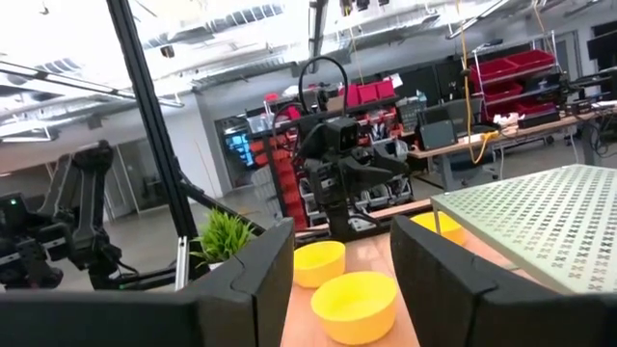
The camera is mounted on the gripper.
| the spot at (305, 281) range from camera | 0.562 metres. |
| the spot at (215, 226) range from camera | 0.615 metres. |
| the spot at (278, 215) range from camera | 2.753 metres. |
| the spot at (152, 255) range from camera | 3.359 metres. |
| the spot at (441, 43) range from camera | 4.742 metres. |
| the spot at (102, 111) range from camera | 4.838 metres. |
